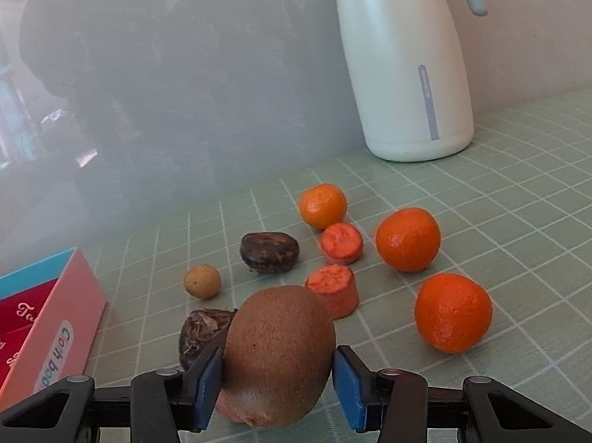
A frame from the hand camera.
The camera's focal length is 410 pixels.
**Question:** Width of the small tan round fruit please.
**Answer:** 2.9 centimetres

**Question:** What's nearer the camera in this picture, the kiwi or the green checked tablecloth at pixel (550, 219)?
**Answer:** the kiwi

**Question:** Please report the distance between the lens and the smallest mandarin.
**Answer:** 32.8 centimetres

